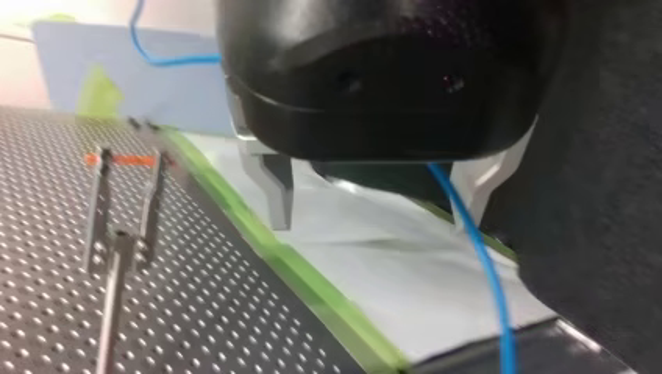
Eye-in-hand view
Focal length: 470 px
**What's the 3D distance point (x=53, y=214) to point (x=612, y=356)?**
roughly 61.2 cm

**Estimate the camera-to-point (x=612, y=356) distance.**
roughly 53.0 cm

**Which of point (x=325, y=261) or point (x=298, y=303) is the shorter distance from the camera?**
point (x=298, y=303)

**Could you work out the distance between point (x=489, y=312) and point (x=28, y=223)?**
roughly 48.2 cm

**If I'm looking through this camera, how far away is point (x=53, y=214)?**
roughly 47.2 cm

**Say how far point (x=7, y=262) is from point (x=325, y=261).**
roughly 30.0 cm

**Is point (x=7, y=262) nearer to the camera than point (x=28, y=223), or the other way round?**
point (x=7, y=262)

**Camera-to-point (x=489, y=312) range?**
roughly 53.9 cm

